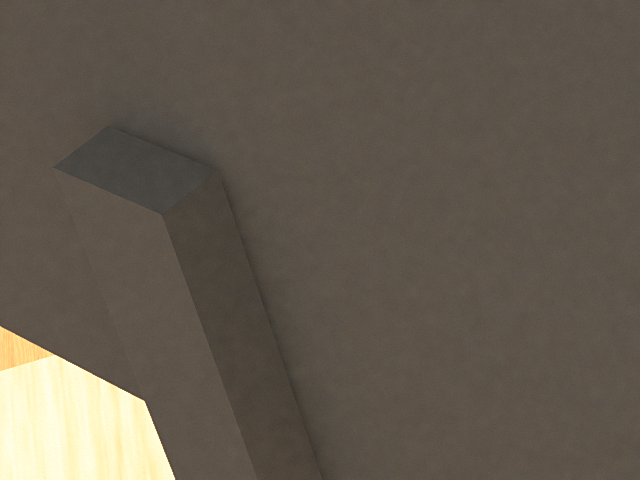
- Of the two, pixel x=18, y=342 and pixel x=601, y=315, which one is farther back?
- pixel x=18, y=342
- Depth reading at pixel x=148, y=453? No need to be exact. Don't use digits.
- one hundred six centimetres
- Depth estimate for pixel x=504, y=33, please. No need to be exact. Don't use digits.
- fifty-eight centimetres
